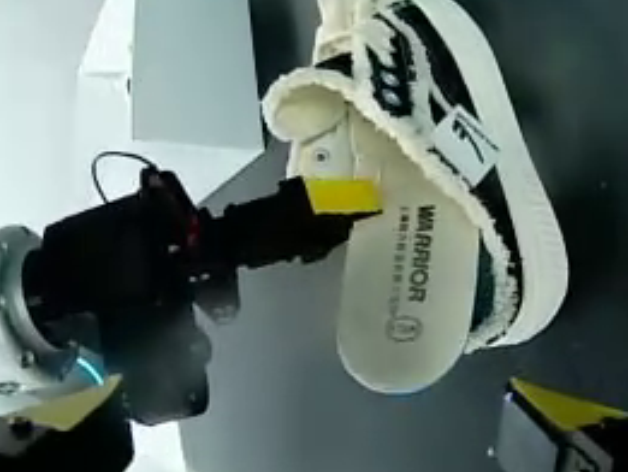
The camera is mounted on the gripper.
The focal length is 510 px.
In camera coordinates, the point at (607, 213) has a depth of 0.225 m.
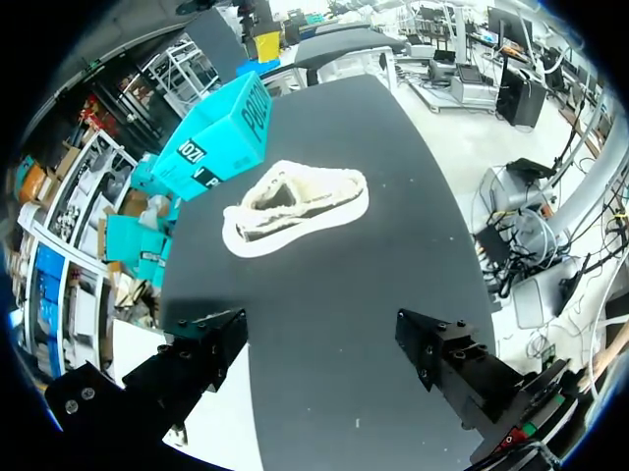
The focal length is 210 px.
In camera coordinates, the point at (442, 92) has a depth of 1.343 m.
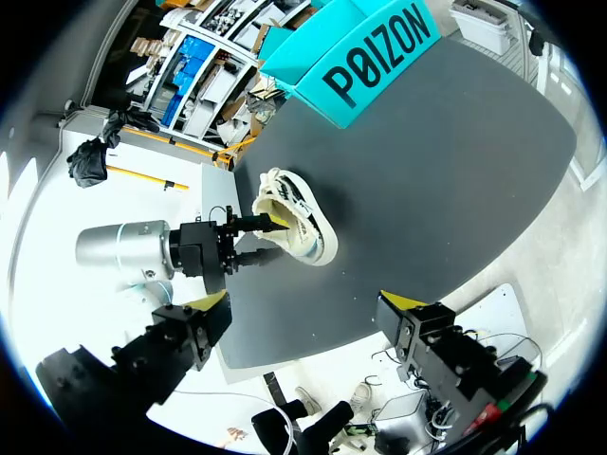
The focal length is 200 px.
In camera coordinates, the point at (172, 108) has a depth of 1.580 m.
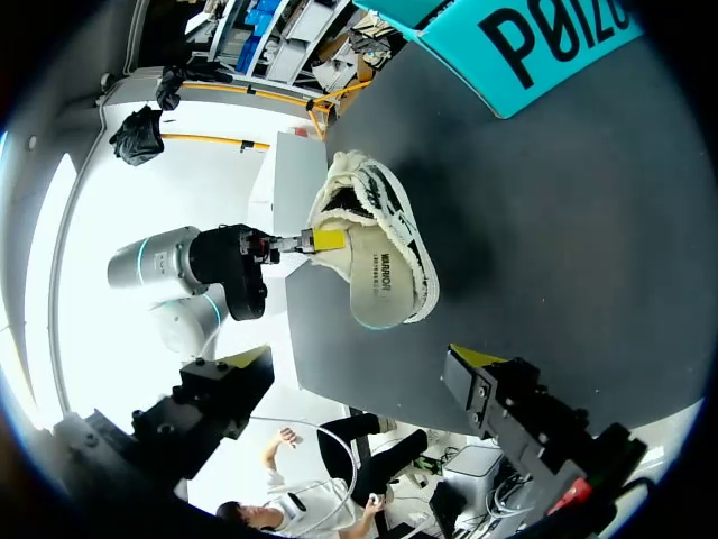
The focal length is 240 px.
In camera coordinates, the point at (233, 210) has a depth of 1.574 m.
